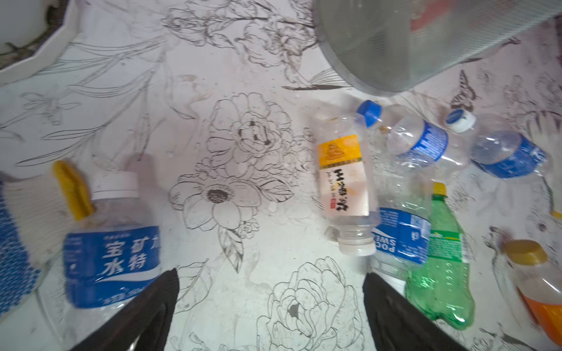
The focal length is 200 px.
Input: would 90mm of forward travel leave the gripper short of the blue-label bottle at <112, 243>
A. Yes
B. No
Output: B. No
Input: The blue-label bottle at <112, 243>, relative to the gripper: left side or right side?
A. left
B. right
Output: A. left
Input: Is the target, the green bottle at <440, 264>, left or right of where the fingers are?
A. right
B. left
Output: A. right
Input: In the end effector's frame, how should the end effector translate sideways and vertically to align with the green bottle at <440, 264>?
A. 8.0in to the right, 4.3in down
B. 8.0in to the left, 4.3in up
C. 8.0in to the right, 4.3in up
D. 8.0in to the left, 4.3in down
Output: A. 8.0in to the right, 4.3in down
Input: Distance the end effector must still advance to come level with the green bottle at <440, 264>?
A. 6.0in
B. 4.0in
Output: B. 4.0in
